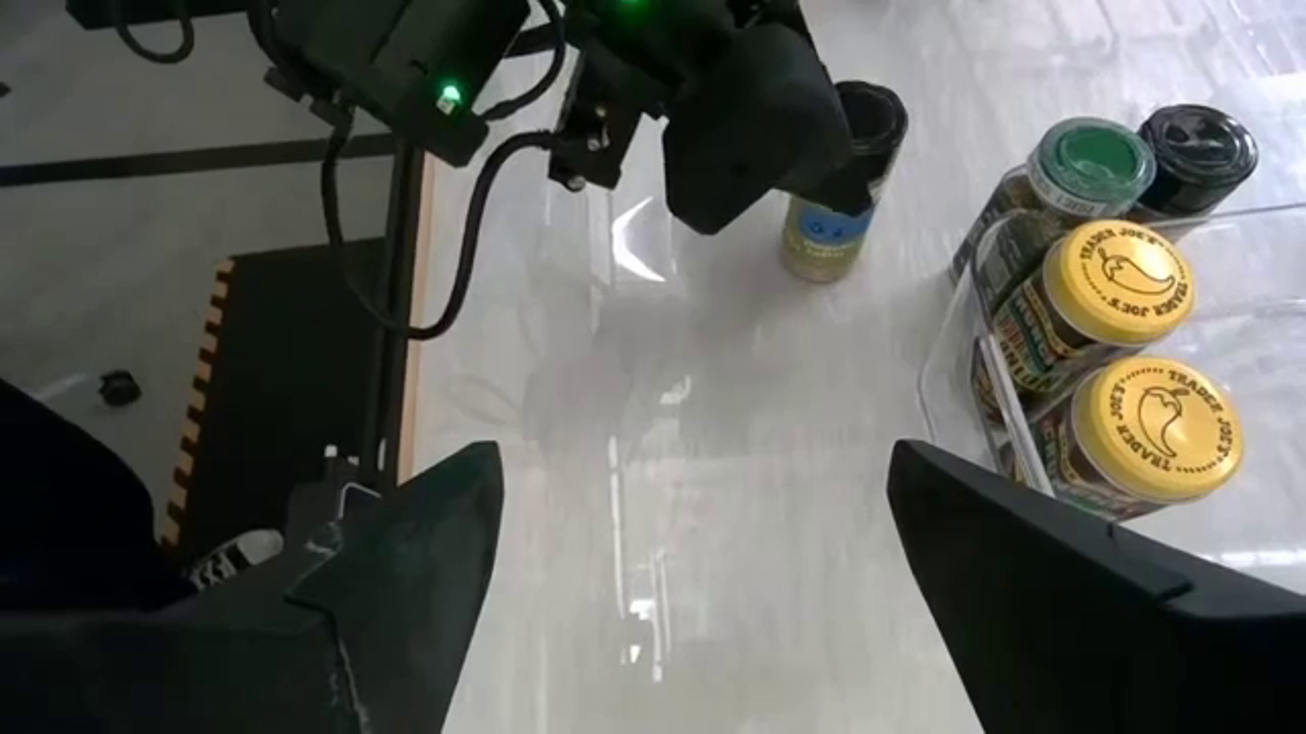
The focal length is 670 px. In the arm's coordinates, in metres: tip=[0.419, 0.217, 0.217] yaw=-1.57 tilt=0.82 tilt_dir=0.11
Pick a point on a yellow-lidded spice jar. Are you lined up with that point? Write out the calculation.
Yellow-lidded spice jar: pixel (1104, 298)
Going straight down, the gripper lands at: (728, 619)
Error right in the picture ≈ 0.141 m
Error up in the picture ≈ 0.096 m
Picture right, in the arm's axes = (cos(yaw), sin(yaw)) = (cos(-1.57), sin(-1.57)) = (0.001, -1.000)
Picture up, in the arm's axes = (-sin(yaw), cos(yaw)) = (1.000, 0.001)
Move = error right × picture right + error up × picture up = 0.141 × (0.001, -1.000) + 0.096 × (1.000, 0.001) = (0.096, -0.141) m
Goal = tip + move = (0.419, 0.217) + (0.096, -0.141) = (0.515, 0.076) m
Length of the move = √(0.096² + (-0.141)²) = 0.171 m
Lined up (within 0.02 m)? 0.171 ≥ 0.02, so no
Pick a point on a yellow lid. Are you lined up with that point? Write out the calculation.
Yellow lid: pixel (1158, 431)
Going straight down, the gripper lands at: (728, 619)
Error right in the picture ≈ 0.144 m
Error up in the picture ≈ 0.046 m
Picture right, in the arm's axes = (cos(yaw), sin(yaw)) = (cos(-1.57), sin(-1.57)) = (0.001, -1.000)
Picture up, in the arm's axes = (-sin(yaw), cos(yaw)) = (1.000, 0.001)
Move = error right × picture right + error up × picture up = 0.144 × (0.001, -1.000) + 0.046 × (1.000, 0.001) = (0.046, -0.144) m
Goal = tip + move = (0.419, 0.217) + (0.046, -0.144) = (0.465, 0.073) m
Length of the move = √(0.046² + (-0.144)²) = 0.151 m
Lined up (within 0.02 m)? 0.151 ≥ 0.02, so no
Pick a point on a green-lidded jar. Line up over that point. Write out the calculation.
Green-lidded jar: pixel (1086, 174)
Going straight down, the gripper lands at: (728, 619)
Error right in the picture ≈ 0.155 m
Error up in the picture ≈ 0.159 m
Picture right, in the arm's axes = (cos(yaw), sin(yaw)) = (cos(-1.57), sin(-1.57)) = (0.001, -1.000)
Picture up, in the arm's axes = (-sin(yaw), cos(yaw)) = (1.000, 0.001)
Move = error right × picture right + error up × picture up = 0.155 × (0.001, -1.000) + 0.159 × (1.000, 0.001) = (0.159, -0.155) m
Goal = tip + move = (0.419, 0.217) + (0.159, -0.155) = (0.578, 0.062) m
Length of the move = √(0.159² + (-0.155)²) = 0.222 m
Already lined up (within 0.02 m)? 0.222 ≥ 0.02, so no
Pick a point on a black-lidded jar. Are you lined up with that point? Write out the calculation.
Black-lidded jar: pixel (1198, 141)
Going straight down, the gripper lands at: (728, 619)
Error right in the picture ≈ 0.204 m
Error up in the picture ≈ 0.175 m
Picture right, in the arm's axes = (cos(yaw), sin(yaw)) = (cos(-1.57), sin(-1.57)) = (0.001, -1.000)
Picture up, in the arm's axes = (-sin(yaw), cos(yaw)) = (1.000, 0.001)
Move = error right × picture right + error up × picture up = 0.204 × (0.001, -1.000) + 0.175 × (1.000, 0.001) = (0.175, -0.204) m
Goal = tip + move = (0.419, 0.217) + (0.175, -0.204) = (0.594, 0.013) m
Length of the move = √(0.175² + (-0.204)²) = 0.269 m
Lined up (within 0.02 m)? 0.269 ≥ 0.02, so no
